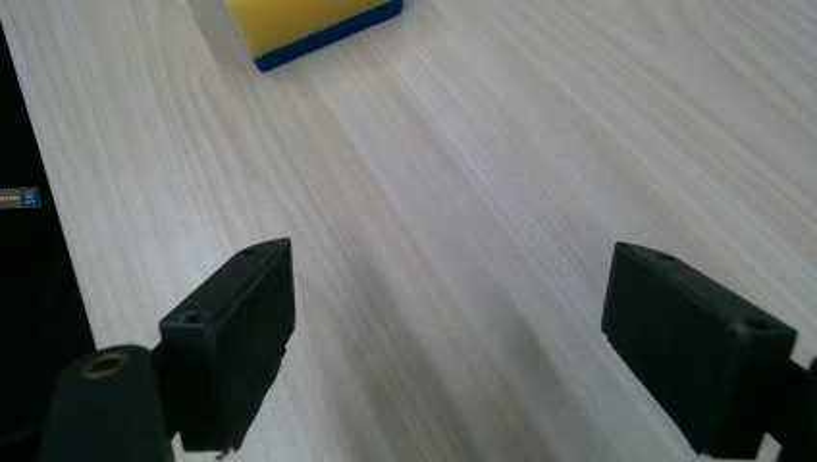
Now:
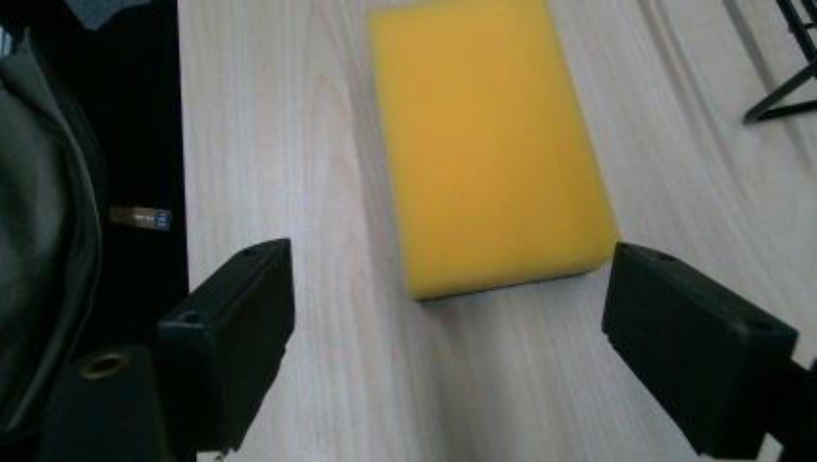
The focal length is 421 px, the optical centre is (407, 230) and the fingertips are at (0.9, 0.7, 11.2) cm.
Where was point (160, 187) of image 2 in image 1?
[23, 171]
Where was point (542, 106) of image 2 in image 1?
out of view
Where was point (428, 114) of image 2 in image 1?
out of view
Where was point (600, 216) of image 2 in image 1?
out of view
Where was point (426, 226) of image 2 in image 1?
out of view
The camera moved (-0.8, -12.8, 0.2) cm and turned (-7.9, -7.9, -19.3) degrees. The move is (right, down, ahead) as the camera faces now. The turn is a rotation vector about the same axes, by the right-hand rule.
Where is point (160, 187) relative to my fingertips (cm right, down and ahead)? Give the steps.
In image 1: (23, 171)
Lens distortion: small
Without the rotation = (23, 171) rotated by (7.9, 7.9, 19.3) degrees = (149, 12)
Shift in y = 12 - 187 = -175 px
Pixels from centre = 12 - 230 = -218 px
Depth = (focal length * move down - pixels from centre * move ahead) / shift = (421 * (-12.8) - (-218) * 0.2) / (-175) = (-5388.8 - (-43.6)) / (-175) = -5345.2 / (-175) = 30.5 cm
Right of the camera ≈ -18.0 cm
Down from the camera ≈ -3.2 cm
From the fingertips = (right, down, depth) - fingertips = (-18.0, -3.2, 30.5) - (0.9, 0.7, 11.2) = (-18.9, -3.9, 19.3) cm
Would closing now pinch that exact spot? no
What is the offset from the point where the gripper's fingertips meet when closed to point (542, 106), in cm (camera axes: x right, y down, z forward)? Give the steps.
In image 1: out of view, so can't triangulate
Depth by eye ≈ 14.3 cm
Right of the camera = (x - centre x) * depth / focal length = (542 - 407) * 14.3 / 421 = 4.6 cm
Down from the camera = (y - centre y) * depth / focal length = (106 - 230) * 14.3 / 421 = -4.2 cm
From the fingertips = (right, down, depth) - fingertips = (4.6, -4.2, 14.3) - (0.9, 0.7, 11.2) = (3.7, -4.9, 3.1) cm
Would closing now pinch that exact spot? no
